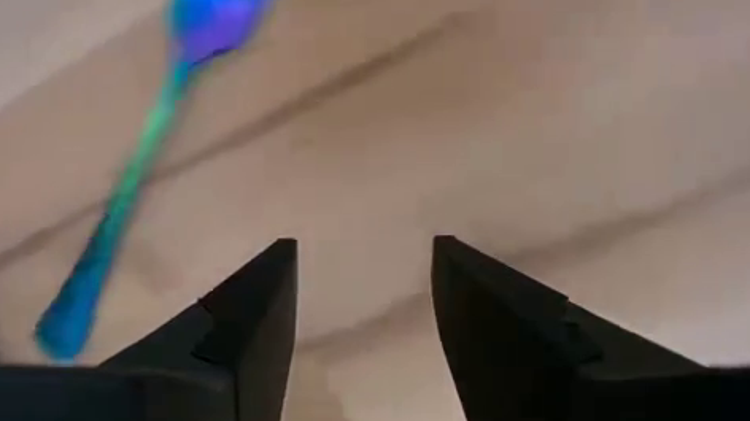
The distance from the camera to the fork seen at column 159, row 123 comes out to 17.0 centimeters.
Relative to the end effector, the fork seen at column 159, row 123 falls on the left.
